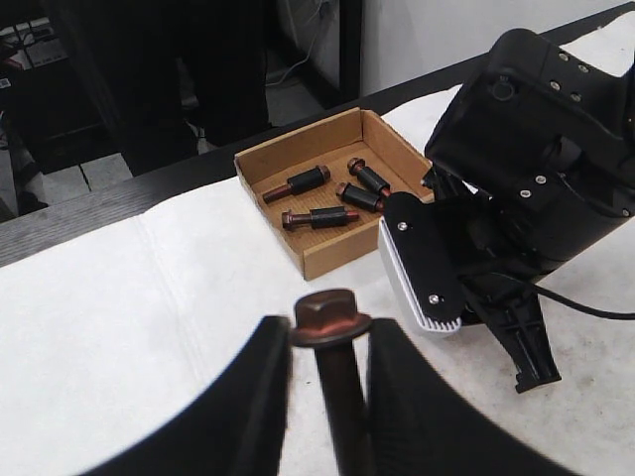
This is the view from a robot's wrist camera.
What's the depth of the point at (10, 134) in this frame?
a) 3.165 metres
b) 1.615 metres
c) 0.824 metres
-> b)
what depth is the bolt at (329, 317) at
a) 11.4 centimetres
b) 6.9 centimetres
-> a)
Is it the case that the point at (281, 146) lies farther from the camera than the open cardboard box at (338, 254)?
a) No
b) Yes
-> b)
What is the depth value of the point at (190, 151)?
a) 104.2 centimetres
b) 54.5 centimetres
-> a)
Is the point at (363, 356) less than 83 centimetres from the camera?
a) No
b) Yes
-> b)
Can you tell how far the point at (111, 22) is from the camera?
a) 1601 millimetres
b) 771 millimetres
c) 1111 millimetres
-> b)
